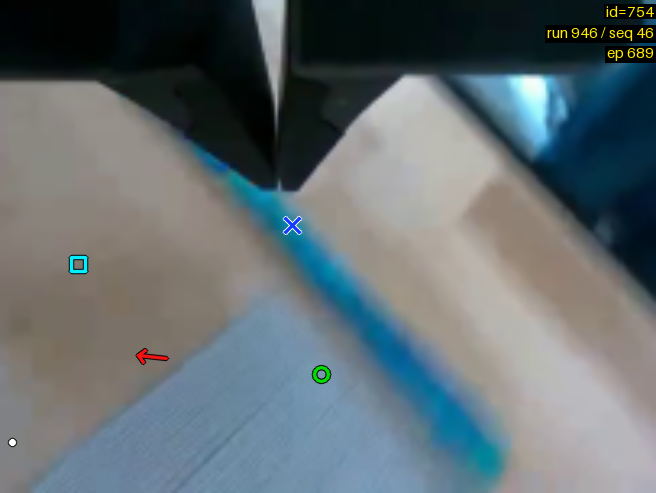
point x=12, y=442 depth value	3.5 in.
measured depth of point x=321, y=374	4.8 in.
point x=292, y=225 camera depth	5.5 in.
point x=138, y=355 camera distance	4.1 in.
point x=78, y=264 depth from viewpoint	4.2 in.
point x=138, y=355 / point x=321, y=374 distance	1.9 in.
